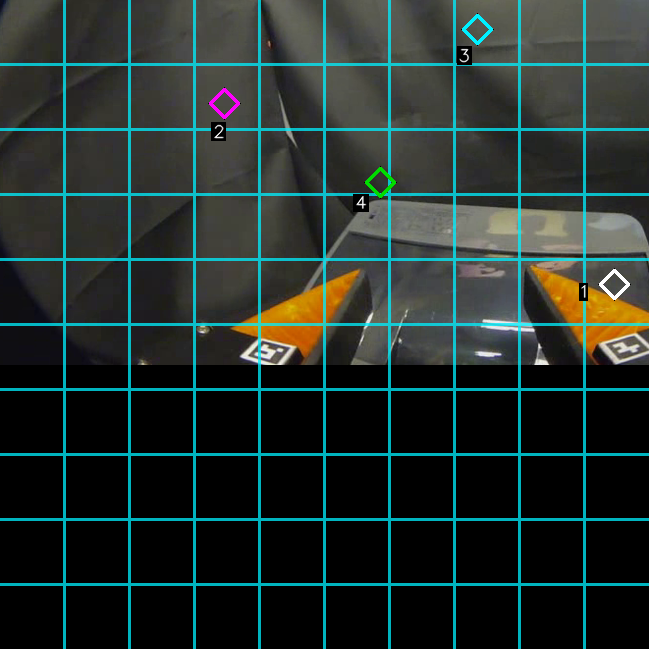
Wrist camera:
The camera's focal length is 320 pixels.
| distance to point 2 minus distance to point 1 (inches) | 18 |
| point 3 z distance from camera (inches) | 22 |
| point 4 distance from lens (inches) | 33 |
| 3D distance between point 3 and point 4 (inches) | 19 |
